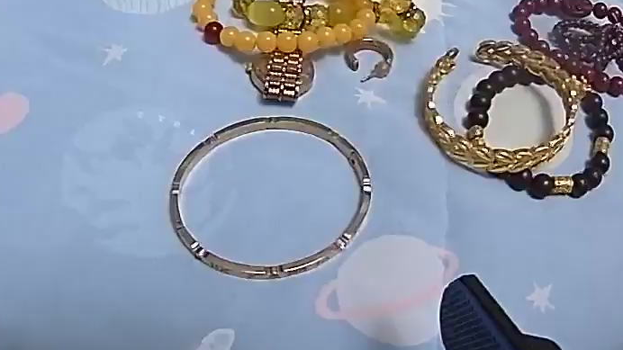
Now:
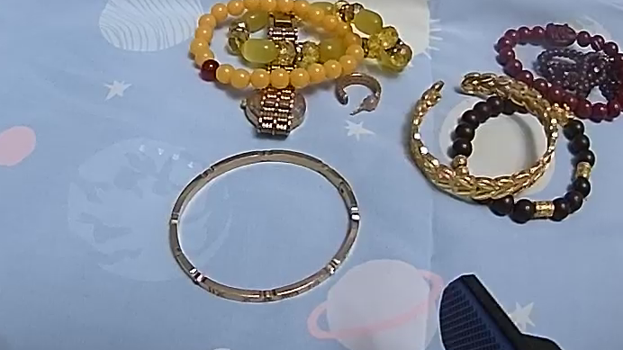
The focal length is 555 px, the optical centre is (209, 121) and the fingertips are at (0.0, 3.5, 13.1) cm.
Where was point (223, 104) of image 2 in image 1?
[227, 69]
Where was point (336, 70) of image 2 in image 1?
[346, 34]
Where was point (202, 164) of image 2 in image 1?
[204, 131]
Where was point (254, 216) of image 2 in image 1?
[259, 186]
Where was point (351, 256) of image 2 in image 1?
[362, 231]
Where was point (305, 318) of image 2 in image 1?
[314, 298]
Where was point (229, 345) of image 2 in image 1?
[232, 326]
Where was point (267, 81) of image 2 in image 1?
[274, 45]
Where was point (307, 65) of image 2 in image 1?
[316, 28]
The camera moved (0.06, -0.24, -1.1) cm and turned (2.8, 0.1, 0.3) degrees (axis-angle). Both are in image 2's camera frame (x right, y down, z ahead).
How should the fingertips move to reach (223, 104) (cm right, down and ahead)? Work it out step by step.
Same point in image 1: (227, 69)
Lens distortion: small
Corrected for the turn = (227, 69) rotated by (-2.8, -0.1, -0.3) degrees = (226, 96)
Parallax in y = 96 - 104 = -8 px, too small to triangulate
Estimated depth: about 21.1 cm
Right of the camera = (x - centre x) * depth / focal length = (223 - 209) * 21.1 / 555 = 0.5 cm
Down from the camera = (y - centre y) * depth / focal length = (104 - 121) * 21.1 / 555 = -0.6 cm
From the fingertips = (right, down, depth) - fingertips = (0.5, -0.6, 21.1) - (0.0, 3.5, 13.1) = (0.5, -4.1, 8.0) cm
If I closed now, would that point be between the fingertips? no
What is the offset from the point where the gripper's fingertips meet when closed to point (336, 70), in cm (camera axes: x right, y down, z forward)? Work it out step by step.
Same point in image 1: (346, 34)
Lens distortion: small
Corrected for the turn = (346, 34) rotated by (-2.8, -0.1, -0.3) degrees = (344, 61)
Parallax in y = 61 - 70 = -9 px, too small to triangulate
Estimated depth: about 20.8 cm
Right of the camera = (x - centre x) * depth / focal length = (336 - 209) * 20.8 / 555 = 4.8 cm
Down from the camera = (y - centre y) * depth / focal length = (70 - 121) * 20.8 / 555 = -1.9 cm
From the fingertips = (right, down, depth) - fingertips = (4.8, -1.9, 20.8) - (0.0, 3.5, 13.1) = (4.8, -5.4, 7.7) cm
If I closed now, would that point be between the fingertips? no
